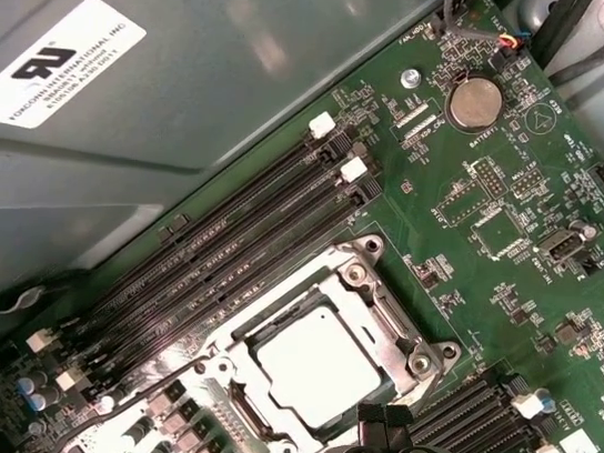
> Taking the seated cpu as reference, does the green board seen at (529, 285) lie to the right or left of it in the picture?
Right
> With respect to the green board seen at (529, 285), is the cpu cover seen at (368, 313) on the right or the left as seen in the photo?
Left
> Image-space vertical direction needed to move the green board seen at (529, 285) onto the seated cpu: up or down?
Down
> is the seated cpu less than 80 millimeters across
Yes or no?
Yes
